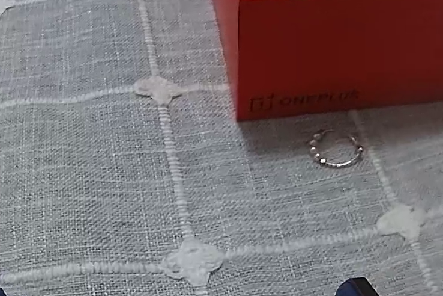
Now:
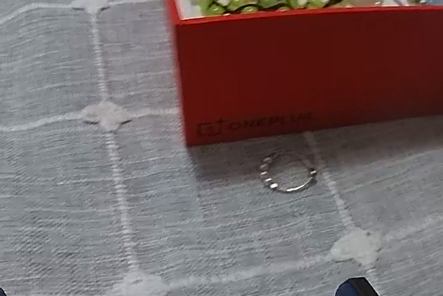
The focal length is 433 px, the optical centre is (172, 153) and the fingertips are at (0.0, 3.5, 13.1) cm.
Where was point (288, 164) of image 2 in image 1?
[335, 141]
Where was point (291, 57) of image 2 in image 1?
[344, 36]
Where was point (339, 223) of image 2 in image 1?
[384, 199]
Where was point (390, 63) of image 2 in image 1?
[434, 46]
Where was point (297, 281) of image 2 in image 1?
[346, 253]
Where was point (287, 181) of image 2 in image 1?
[335, 157]
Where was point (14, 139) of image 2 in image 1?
[65, 111]
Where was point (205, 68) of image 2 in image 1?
[265, 44]
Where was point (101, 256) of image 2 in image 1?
[155, 226]
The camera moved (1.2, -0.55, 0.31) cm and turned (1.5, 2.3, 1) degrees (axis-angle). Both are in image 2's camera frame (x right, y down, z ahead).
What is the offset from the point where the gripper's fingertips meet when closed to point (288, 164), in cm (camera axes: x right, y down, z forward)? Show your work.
Match in image 1: (335, 141)
Lens distortion: too large to triangulate
Depth: about 14.3 cm
Right of the camera = (x - centre x) * depth / focal length = (288 - 172) * 14.3 / 433 = 3.8 cm
Down from the camera = (y - centre y) * depth / focal length = (164 - 153) * 14.3 / 433 = 0.4 cm
From the fingertips = (right, down, depth) - fingertips = (3.8, 0.4, 14.3) - (0.0, 3.5, 13.1) = (3.8, -3.1, 1.2) cm
Between the fingers? no
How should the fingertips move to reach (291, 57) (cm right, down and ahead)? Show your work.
Match in image 1: (344, 36)
Lens distortion: too large to triangulate
Depth: about 12.0 cm
Right of the camera: about 3.5 cm
Down from the camera: about -2.8 cm
From the fingertips = (right, down, depth) - fingertips = (3.5, -2.8, 12.0) - (0.0, 3.5, 13.1) = (3.5, -6.3, -1.1) cm
Between the fingers? no
